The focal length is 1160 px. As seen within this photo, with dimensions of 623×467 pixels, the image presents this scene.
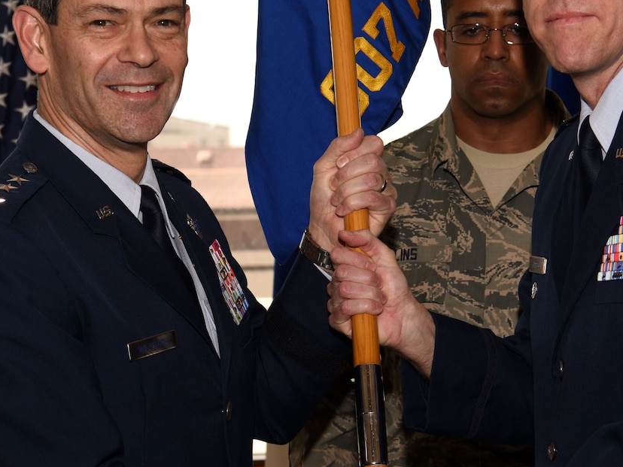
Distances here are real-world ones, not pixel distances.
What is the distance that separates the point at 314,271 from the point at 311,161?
317 millimetres

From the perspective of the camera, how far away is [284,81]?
6.97ft

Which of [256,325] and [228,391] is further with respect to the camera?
[256,325]

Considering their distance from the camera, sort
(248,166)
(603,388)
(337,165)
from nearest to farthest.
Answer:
(603,388)
(337,165)
(248,166)

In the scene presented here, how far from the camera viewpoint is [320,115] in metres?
2.17

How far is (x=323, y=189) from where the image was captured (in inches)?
73.9

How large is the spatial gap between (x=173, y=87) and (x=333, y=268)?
41 centimetres

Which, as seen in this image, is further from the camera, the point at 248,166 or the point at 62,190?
the point at 248,166

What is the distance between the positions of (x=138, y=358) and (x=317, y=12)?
0.81m

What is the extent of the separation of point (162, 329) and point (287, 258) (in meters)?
0.79

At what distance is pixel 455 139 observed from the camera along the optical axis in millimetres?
2727

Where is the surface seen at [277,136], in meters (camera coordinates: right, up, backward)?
(-0.06, 0.18, -2.18)

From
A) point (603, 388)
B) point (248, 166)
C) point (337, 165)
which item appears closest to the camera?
point (603, 388)

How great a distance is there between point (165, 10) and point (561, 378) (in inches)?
30.1

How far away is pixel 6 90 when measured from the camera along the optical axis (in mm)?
3782

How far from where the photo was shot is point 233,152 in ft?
15.9

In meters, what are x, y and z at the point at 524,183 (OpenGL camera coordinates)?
(0.48, 0.11, -2.60)

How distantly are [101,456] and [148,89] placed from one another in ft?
1.75

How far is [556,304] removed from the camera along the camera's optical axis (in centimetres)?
167

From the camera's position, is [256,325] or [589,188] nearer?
[589,188]

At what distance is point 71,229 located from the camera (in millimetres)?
1564

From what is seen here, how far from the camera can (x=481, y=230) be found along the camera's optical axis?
2623 millimetres

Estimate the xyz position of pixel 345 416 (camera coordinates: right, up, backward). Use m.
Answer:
(0.08, -0.41, -2.61)
